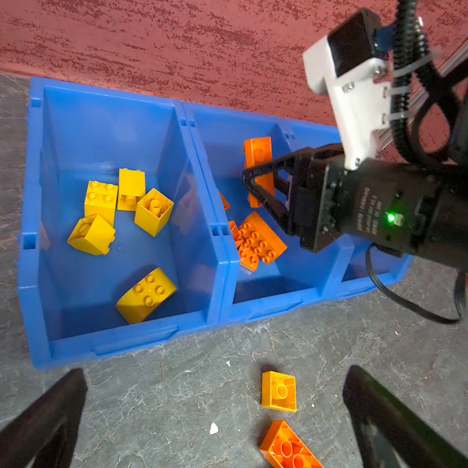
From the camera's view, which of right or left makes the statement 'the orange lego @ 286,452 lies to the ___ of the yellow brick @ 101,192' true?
right

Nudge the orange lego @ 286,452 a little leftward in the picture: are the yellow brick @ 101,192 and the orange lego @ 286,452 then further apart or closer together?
closer together

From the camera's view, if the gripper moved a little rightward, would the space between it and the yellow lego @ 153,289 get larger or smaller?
larger

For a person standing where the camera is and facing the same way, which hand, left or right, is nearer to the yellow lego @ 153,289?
left

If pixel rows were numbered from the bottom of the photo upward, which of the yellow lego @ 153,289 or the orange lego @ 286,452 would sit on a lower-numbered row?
the orange lego

